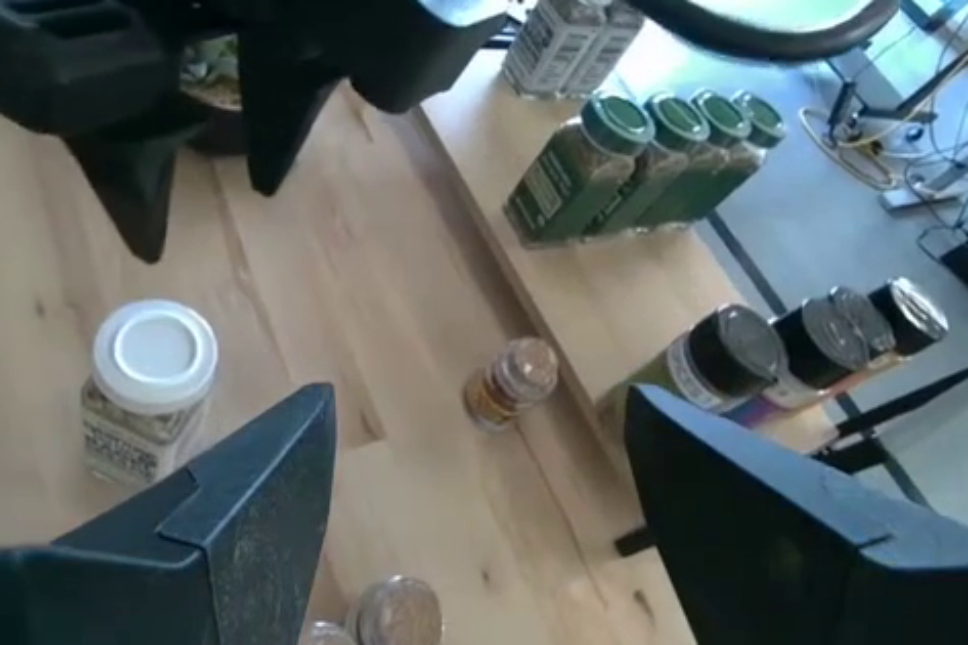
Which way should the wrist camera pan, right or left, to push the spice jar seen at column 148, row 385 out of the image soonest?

right

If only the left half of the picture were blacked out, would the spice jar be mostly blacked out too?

yes

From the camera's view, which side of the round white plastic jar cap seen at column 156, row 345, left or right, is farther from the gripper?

left

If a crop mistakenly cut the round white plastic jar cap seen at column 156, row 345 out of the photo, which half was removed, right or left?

left

